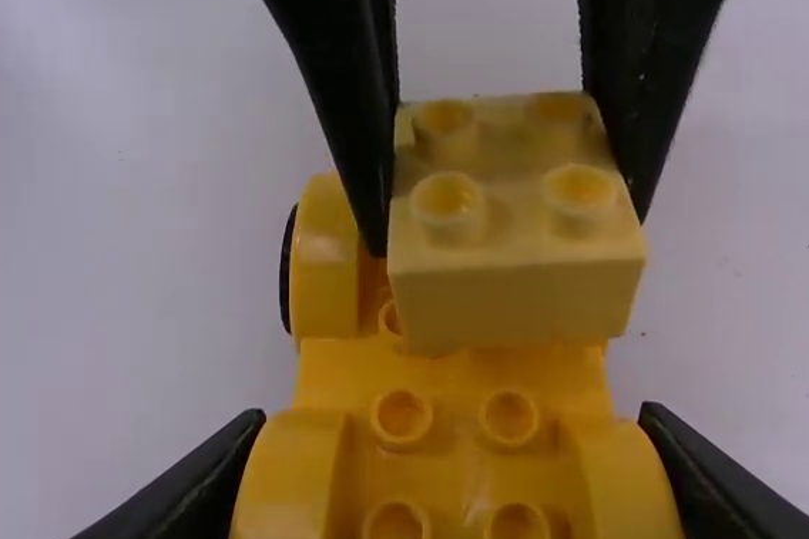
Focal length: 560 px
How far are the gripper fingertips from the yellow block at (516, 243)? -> 40 millimeters
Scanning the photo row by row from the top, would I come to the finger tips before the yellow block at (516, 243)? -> no
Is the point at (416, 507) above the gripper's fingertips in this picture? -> no
